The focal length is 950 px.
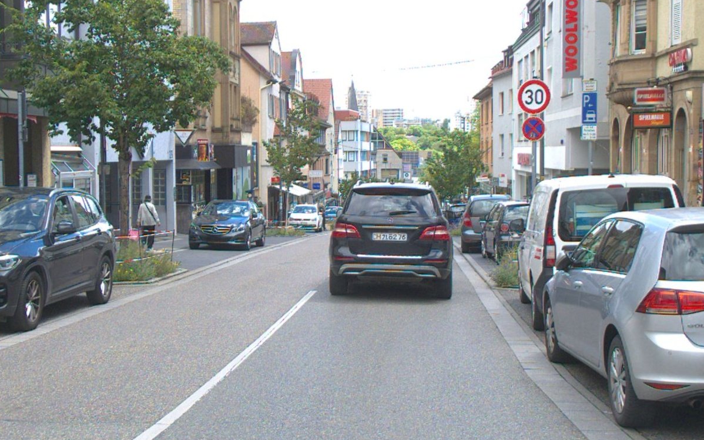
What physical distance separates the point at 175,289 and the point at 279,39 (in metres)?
51.9

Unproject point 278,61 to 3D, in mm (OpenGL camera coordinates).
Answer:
(-5250, 10786, -67363)

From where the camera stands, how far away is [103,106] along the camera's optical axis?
57.5ft

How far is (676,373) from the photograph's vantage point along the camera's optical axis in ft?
20.5

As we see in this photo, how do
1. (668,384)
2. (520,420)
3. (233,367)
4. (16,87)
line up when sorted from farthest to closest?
1. (16,87)
2. (233,367)
3. (520,420)
4. (668,384)

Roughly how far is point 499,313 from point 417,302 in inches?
56.3

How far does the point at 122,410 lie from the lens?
23.1 ft

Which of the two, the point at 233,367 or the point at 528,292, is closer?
the point at 233,367

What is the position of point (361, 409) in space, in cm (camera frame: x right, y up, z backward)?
(7, -132, -702)

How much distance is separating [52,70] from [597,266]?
13.9 metres

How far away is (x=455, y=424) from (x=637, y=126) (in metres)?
19.1

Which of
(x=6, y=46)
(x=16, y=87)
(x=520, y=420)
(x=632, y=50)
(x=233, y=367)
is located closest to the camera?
(x=520, y=420)

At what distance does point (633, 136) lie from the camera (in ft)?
97.7

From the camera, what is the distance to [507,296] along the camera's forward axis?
1576cm

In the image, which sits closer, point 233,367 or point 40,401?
point 40,401

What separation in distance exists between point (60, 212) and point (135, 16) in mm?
5850

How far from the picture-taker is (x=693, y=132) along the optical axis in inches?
912

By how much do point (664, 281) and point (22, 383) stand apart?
512 cm

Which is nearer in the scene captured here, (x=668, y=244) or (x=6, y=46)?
(x=668, y=244)

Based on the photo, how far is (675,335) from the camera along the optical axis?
6.31m

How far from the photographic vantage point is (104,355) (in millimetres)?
9337

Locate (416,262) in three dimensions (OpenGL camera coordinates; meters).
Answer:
(0.92, -0.58, -13.87)

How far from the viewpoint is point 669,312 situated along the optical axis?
629 centimetres
